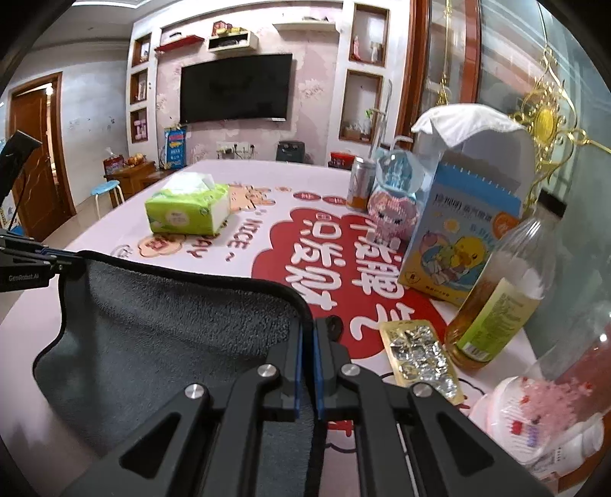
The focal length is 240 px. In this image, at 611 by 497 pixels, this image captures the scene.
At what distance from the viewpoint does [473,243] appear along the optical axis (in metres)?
0.232

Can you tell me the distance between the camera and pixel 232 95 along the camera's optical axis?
63.40 inches

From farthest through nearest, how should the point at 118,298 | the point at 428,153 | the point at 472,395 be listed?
1. the point at 428,153
2. the point at 472,395
3. the point at 118,298

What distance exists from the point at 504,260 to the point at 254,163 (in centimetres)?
78.6

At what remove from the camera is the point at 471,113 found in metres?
0.272

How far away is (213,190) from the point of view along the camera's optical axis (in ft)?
1.202

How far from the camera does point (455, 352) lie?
0.205 m

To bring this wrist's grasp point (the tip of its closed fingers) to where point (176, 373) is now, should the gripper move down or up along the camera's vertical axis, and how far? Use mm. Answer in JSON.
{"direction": "down", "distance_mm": 39}

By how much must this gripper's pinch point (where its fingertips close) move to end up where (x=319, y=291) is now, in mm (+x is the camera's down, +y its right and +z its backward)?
(-1, 14, -162)

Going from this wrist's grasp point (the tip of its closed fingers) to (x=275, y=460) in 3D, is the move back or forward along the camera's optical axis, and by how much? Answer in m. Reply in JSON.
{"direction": "back", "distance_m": 0.035}

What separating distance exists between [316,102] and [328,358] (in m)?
2.098

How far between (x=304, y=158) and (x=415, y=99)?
3.740ft

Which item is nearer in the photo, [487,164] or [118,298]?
[118,298]

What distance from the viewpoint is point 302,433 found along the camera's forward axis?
10.9cm

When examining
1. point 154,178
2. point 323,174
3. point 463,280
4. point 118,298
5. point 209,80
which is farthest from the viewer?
point 154,178

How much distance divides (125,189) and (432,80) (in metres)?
2.771

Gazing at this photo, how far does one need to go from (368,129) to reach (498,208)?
1.857 meters

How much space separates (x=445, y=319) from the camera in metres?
0.265

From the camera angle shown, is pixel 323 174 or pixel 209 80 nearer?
pixel 323 174

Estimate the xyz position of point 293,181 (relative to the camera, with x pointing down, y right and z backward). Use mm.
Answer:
(-228, -36, -627)

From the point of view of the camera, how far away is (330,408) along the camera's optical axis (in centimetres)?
6.0

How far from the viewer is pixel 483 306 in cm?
17.2

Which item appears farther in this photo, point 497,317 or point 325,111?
point 325,111

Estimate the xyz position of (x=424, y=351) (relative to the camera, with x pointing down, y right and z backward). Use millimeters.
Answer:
(96, 127, -217)

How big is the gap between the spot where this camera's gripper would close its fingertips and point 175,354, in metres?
0.099

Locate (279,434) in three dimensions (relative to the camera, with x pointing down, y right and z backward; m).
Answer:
(0.100, -0.016, -0.109)

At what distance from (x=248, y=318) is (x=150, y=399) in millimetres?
93
